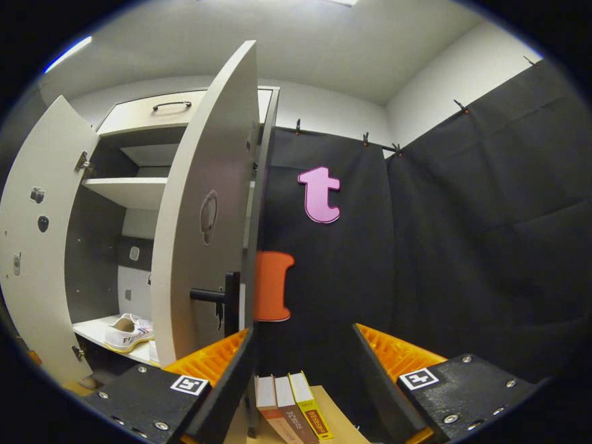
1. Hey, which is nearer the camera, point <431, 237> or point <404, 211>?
Point <431, 237>
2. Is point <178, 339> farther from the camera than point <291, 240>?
No
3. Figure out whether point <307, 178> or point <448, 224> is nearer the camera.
Point <448, 224>
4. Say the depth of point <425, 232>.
765 millimeters
